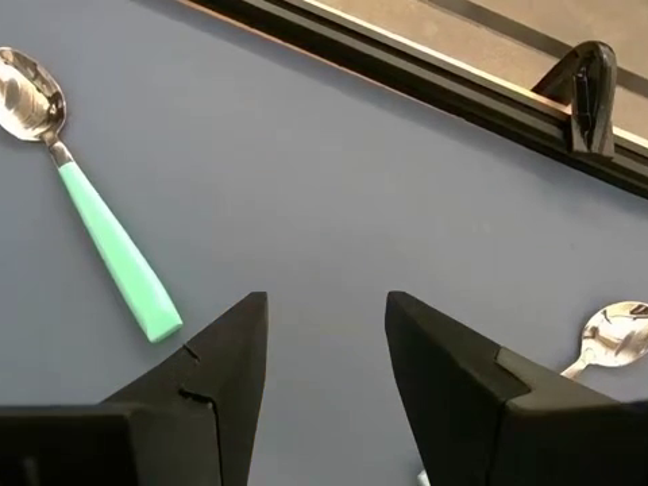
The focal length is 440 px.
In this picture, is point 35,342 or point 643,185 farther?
point 643,185

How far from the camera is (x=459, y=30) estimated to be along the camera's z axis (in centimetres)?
126.1

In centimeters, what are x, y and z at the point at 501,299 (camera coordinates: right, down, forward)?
(9.7, 3.1, 24.6)

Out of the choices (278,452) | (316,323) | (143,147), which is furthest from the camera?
(143,147)

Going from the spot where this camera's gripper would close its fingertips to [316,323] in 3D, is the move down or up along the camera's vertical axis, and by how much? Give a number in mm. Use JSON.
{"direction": "down", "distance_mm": 23}

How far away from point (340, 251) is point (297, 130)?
8.0 cm

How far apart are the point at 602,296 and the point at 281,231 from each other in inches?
7.19

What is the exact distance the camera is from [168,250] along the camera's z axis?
234 mm

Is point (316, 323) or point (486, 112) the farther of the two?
point (486, 112)

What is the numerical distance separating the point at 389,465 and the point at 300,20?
0.259m

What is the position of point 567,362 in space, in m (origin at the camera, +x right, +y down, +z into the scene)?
(0.128, 0.063, 0.239)

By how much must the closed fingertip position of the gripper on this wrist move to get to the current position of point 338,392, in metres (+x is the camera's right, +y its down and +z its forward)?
(0.003, 0.056, 0.112)

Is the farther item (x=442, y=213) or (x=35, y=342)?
(x=442, y=213)

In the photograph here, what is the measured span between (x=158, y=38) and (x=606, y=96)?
271 millimetres

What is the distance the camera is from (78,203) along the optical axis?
22.6 cm

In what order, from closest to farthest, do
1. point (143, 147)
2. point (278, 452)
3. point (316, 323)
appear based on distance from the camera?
point (278, 452) < point (316, 323) < point (143, 147)

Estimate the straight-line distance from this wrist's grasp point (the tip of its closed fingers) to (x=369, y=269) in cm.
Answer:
13.5

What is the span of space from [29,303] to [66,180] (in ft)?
0.222

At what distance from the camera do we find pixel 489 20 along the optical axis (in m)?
1.357

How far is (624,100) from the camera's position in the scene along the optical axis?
1.355 meters

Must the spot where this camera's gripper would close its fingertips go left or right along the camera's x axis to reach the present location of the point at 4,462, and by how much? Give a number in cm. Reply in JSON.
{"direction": "left", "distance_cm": 2.9}

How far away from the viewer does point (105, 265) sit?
0.745ft

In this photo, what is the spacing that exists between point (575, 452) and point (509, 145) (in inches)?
10.14

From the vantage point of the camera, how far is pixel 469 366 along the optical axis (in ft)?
0.235

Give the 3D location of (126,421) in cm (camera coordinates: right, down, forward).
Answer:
(-1.5, 1.4, 3.3)

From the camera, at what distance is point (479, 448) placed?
0.069 meters

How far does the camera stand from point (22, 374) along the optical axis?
8.14 inches
